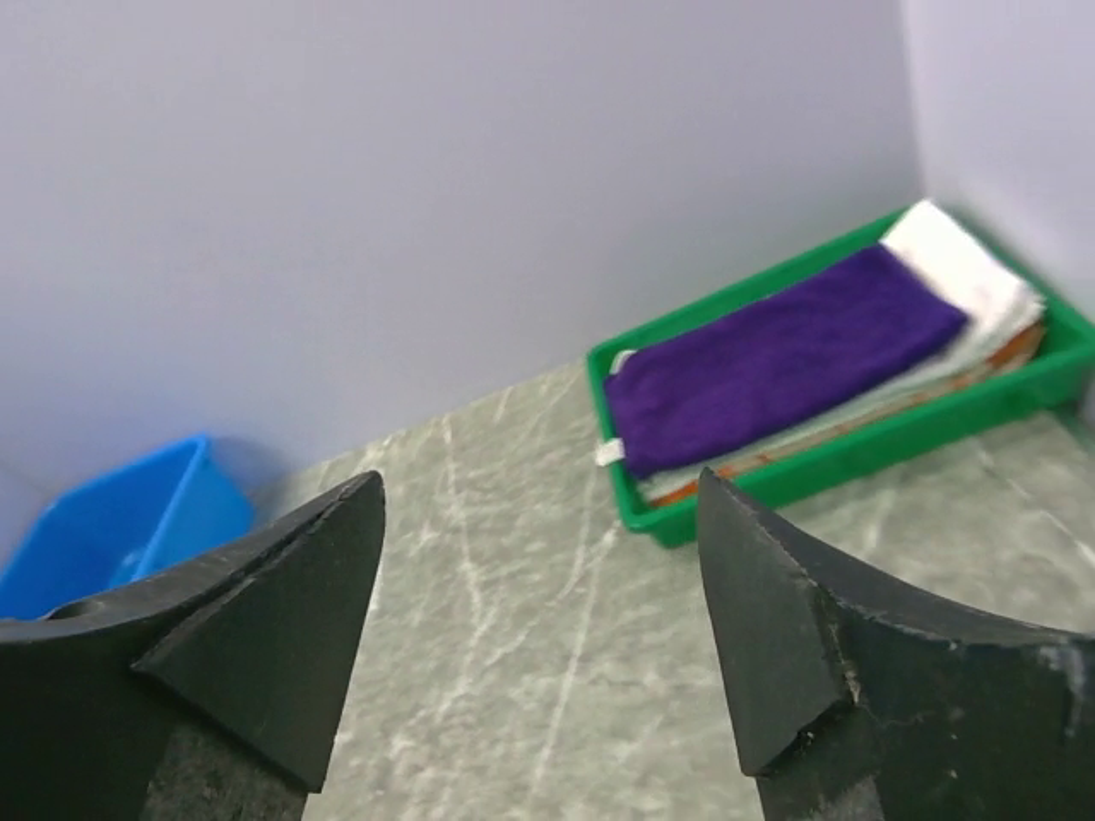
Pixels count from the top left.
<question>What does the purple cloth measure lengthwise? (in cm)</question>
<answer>28.8</answer>
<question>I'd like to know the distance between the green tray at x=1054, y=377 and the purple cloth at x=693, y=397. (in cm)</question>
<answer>26.9</answer>
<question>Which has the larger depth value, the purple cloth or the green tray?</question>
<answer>purple cloth</answer>
